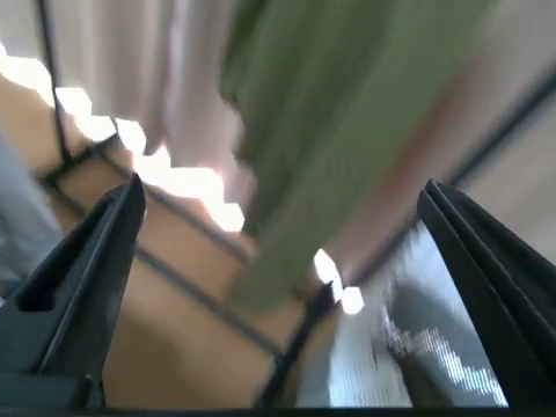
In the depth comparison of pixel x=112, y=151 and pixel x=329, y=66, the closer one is pixel x=329, y=66.
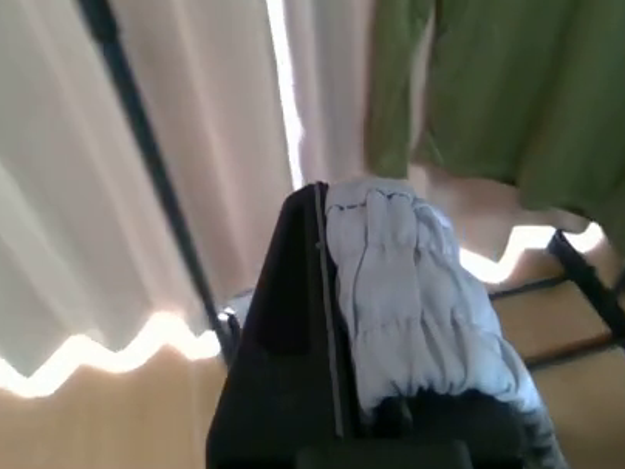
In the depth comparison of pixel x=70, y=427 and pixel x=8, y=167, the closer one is pixel x=8, y=167.
